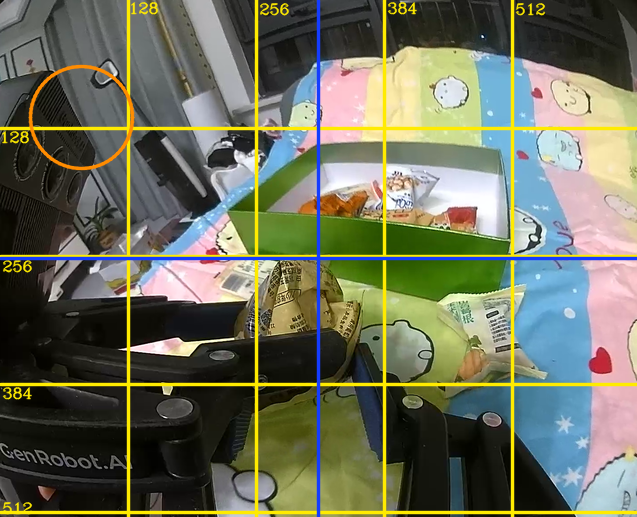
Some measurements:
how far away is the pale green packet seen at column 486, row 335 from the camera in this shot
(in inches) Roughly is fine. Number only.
5
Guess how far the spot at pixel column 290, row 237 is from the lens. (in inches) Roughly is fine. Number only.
10
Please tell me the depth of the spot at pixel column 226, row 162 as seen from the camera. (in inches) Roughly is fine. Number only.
26
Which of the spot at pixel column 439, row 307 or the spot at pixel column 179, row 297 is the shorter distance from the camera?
spot at pixel column 439, row 307
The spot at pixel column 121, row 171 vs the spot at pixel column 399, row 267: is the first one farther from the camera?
yes
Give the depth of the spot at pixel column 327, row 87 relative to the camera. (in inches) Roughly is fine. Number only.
22
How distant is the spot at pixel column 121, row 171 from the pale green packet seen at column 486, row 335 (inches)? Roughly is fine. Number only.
91
